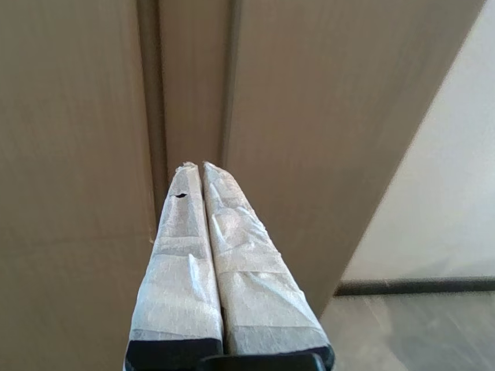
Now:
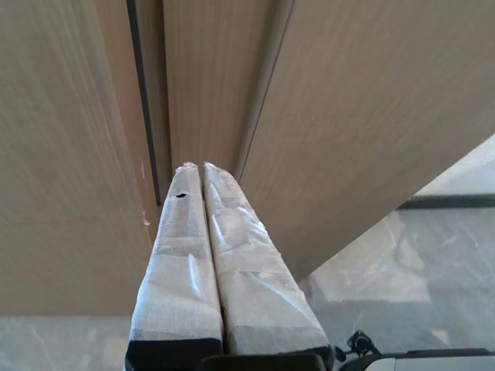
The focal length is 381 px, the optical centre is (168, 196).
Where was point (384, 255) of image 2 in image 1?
[374, 338]
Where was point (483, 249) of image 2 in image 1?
[465, 331]
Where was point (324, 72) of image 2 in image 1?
[263, 131]
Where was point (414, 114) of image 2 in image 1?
[331, 163]
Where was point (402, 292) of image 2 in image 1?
out of view
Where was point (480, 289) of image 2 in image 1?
[471, 370]
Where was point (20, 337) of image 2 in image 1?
out of view
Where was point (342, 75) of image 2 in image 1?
[275, 133]
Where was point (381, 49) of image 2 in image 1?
[294, 116]
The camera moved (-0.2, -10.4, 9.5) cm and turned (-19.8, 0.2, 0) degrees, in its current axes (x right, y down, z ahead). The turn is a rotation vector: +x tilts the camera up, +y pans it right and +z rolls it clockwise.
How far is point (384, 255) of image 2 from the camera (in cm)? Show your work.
Match in image 1: (374, 338)
Lens distortion: small
Without the rotation = (374, 338) rotated by (19.8, -0.2, 0) degrees = (359, 200)
Shift in y = 200 - 255 = -55 px
Pixels from centre = 200 - 196 = 4 px
Depth = (focal length × move down - pixels from centre × move ahead) / shift = (381 × (-10.4) - 4 × 9.5) / (-55) = (-3962.4 - 38) / (-55) = -4000.4 / (-55) = 72.7 cm
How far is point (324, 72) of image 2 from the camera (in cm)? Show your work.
Match in image 1: (263, 131)
Lens distortion: small
Without the rotation = (263, 131) rotated by (19.8, -0.2, 0) degrees = (274, -19)
Shift in y = -19 - 72 = -91 px
Pixels from centre = -19 - 196 = -215 px
Depth = (focal length × move down - pixels from centre × move ahead) / shift = (381 × (-10.4) - (-215) × 9.5) / (-91) = (-3962.4 - (-2042.5)) / (-91) = -1919.9 / (-91) = 21.1 cm
